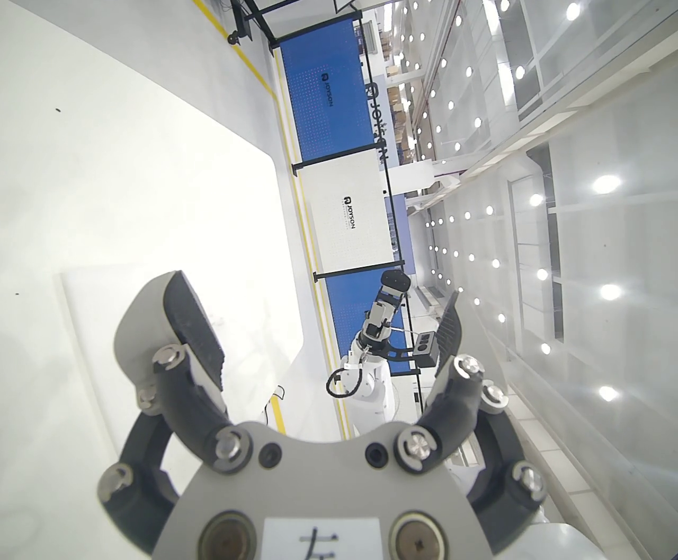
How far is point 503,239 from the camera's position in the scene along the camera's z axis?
5.632 m

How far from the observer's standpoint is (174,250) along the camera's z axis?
1.148ft

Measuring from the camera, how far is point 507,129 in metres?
4.635

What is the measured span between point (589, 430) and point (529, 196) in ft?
14.395

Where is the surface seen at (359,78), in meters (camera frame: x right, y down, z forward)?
(0.353, -2.392, 2.901)

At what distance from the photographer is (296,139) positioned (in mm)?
3215

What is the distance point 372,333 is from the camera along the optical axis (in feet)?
1.579

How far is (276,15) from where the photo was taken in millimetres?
2643

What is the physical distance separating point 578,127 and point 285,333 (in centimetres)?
555.5

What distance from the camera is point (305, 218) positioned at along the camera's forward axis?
342.1 cm

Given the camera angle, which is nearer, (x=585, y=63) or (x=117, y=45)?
(x=117, y=45)

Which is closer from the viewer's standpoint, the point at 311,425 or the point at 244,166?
the point at 244,166

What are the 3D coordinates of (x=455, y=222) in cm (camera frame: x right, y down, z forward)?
(355.5, -165.4, 711.4)

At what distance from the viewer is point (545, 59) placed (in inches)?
148.09

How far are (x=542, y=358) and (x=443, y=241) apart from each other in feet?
12.184

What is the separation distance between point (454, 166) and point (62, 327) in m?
6.698

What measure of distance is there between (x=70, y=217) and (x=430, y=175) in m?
6.195

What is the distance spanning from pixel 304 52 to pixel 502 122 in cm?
405.0

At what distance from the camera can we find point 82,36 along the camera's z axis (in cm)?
88.4

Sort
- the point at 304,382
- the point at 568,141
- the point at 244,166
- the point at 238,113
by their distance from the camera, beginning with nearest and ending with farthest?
the point at 244,166 → the point at 238,113 → the point at 304,382 → the point at 568,141

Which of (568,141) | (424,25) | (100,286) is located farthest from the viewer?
(424,25)

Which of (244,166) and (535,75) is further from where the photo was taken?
(535,75)

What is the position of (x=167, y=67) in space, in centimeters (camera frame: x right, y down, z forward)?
(-92.6, -121.3, 134.5)
